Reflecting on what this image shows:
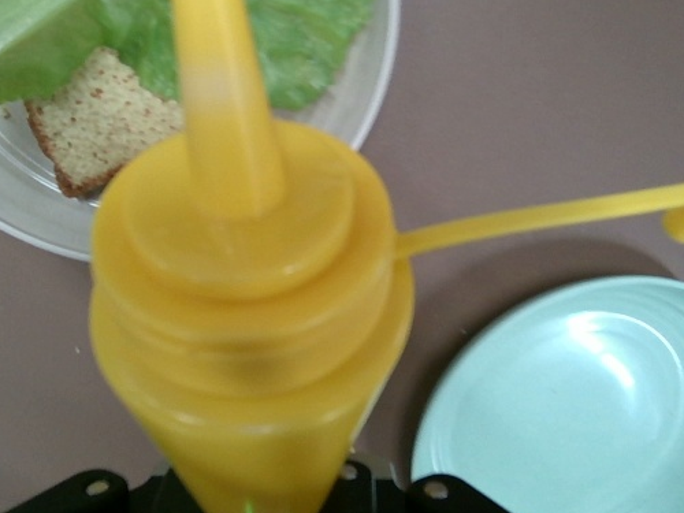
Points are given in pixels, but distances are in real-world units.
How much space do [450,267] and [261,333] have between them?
204 mm

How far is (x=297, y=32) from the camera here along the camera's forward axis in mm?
192

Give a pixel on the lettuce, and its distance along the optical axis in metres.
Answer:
[85,7], 0.159 metres

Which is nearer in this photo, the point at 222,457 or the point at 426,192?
the point at 222,457

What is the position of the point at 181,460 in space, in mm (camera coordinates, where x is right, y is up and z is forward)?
(-26, -33, 85)

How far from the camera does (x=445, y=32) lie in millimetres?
229

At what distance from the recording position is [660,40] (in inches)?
9.61

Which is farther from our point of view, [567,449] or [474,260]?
[567,449]

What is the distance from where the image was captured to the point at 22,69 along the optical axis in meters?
0.162

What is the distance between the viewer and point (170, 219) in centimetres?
7.4

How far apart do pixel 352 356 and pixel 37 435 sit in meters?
0.253

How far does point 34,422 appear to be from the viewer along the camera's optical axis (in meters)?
0.262

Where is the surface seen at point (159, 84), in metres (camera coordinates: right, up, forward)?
(-0.069, 0.065, 0.194)

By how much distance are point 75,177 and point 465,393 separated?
21.2cm

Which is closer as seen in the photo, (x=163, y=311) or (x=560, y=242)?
(x=163, y=311)

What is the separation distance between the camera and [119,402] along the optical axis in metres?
0.265

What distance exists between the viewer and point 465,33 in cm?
23.0

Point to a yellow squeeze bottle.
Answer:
(249, 320)

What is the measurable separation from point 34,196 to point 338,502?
0.579 feet
